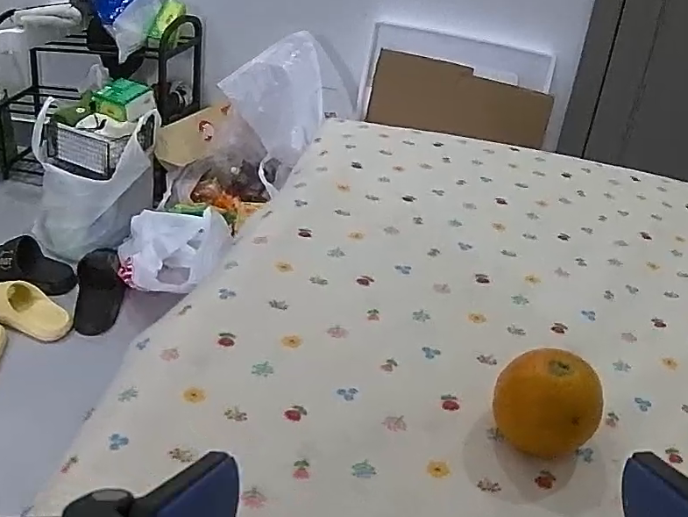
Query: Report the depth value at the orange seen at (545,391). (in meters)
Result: ~0.211 meters.
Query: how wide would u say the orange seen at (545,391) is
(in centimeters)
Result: ~3.8 centimeters.
